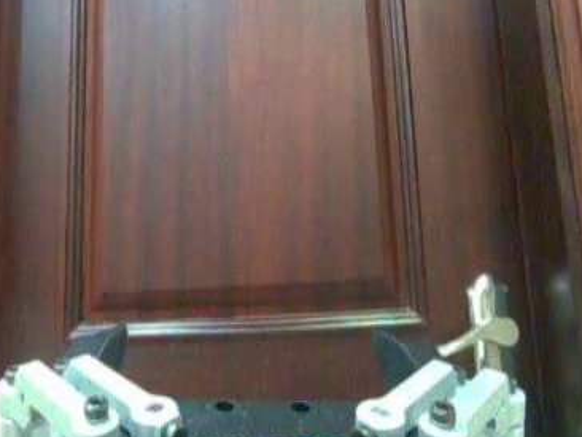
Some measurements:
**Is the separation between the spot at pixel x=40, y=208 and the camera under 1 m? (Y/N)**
Y.

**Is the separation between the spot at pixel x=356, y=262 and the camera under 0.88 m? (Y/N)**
Y.

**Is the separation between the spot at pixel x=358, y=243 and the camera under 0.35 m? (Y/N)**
N.

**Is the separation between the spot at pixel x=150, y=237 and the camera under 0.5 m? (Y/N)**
N.

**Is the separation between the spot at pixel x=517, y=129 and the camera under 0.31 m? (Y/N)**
N.

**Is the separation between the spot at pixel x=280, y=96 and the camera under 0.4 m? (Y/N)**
N.

